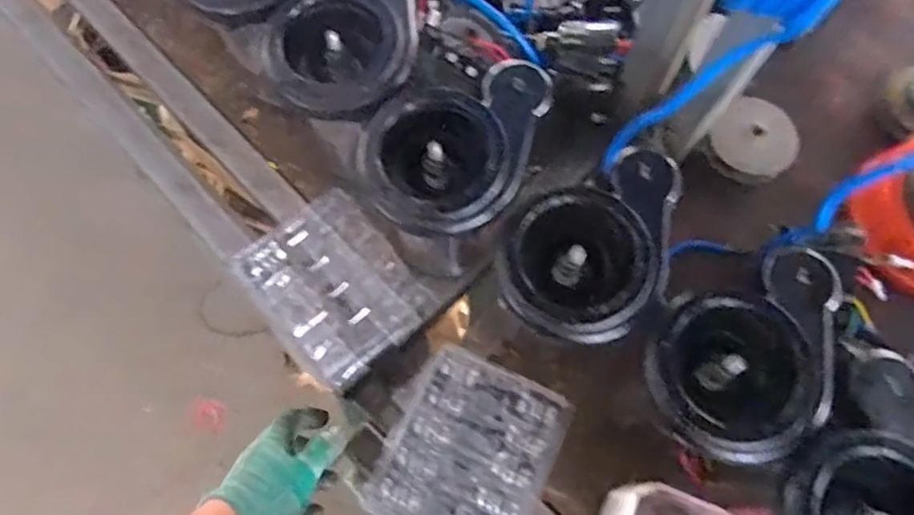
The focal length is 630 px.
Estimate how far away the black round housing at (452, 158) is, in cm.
50.7
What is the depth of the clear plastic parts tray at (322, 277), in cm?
62.8
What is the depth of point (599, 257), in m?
0.46
